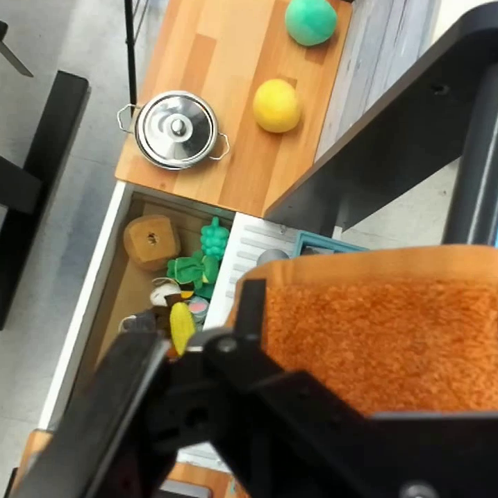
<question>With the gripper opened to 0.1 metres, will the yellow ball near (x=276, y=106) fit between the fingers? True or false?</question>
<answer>True</answer>
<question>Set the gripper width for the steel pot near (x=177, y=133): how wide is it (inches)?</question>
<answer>4.0 inches</answer>
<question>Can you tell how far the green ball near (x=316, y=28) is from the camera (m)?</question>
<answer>0.658 metres</answer>
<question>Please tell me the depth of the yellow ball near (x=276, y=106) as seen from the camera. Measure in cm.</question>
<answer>63.2 centimetres</answer>
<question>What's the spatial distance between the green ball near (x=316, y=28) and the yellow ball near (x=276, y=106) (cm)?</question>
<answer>12.2 centimetres</answer>
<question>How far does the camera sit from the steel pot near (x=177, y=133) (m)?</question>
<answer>0.625 metres</answer>
